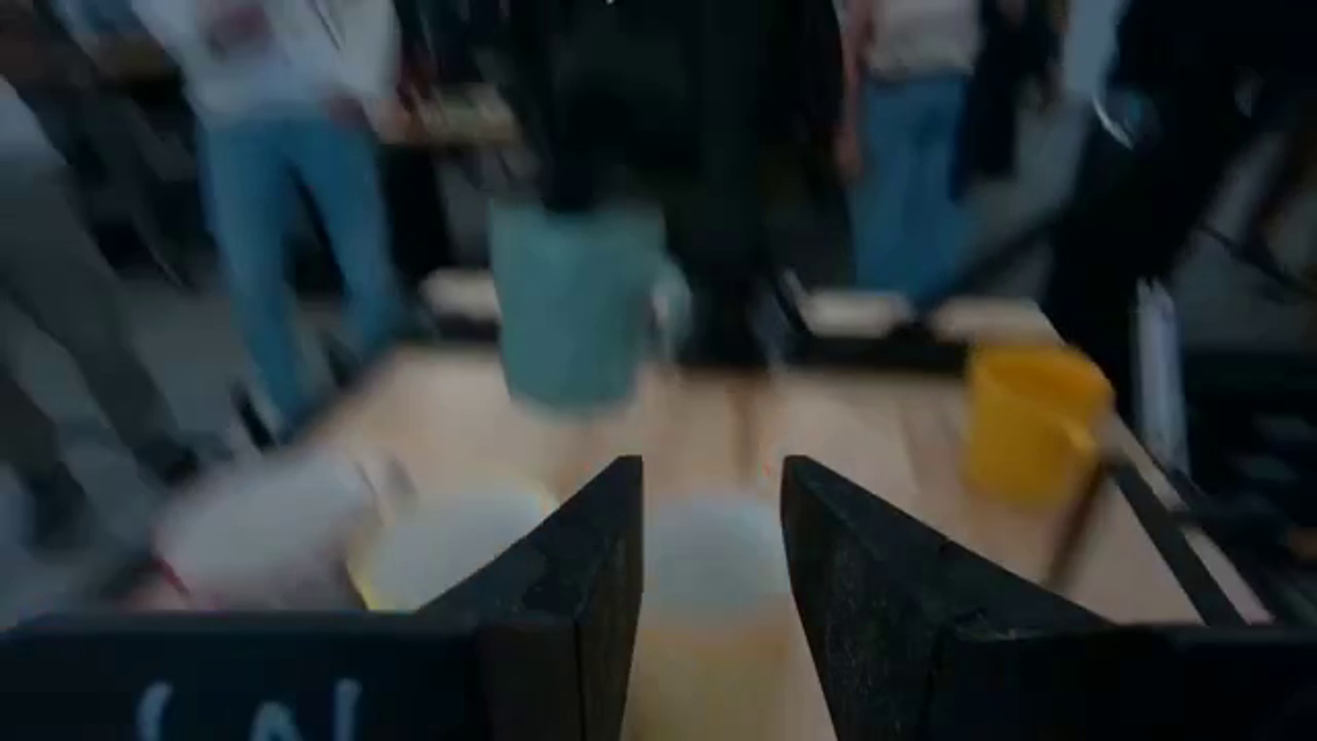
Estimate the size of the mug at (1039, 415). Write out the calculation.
True span ≈ 12.0 cm
Edge pixels: (1036, 504), (1042, 347)
Span in pixels = sqrt((1042 - 1036)^2 + (504 - 347)^2) = 157 px
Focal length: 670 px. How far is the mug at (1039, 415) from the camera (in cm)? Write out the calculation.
Distance from the camera = focal length * true span / span in pixels = 670 * 12.0 / 157 = 51.2 cm
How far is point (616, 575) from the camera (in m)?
0.08
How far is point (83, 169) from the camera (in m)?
2.90
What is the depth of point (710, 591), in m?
0.26
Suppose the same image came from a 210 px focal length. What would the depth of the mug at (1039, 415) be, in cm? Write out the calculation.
Distance from the camera = focal length * true span / span in pixels = 210 * 12.0 / 157 = 16.1 cm
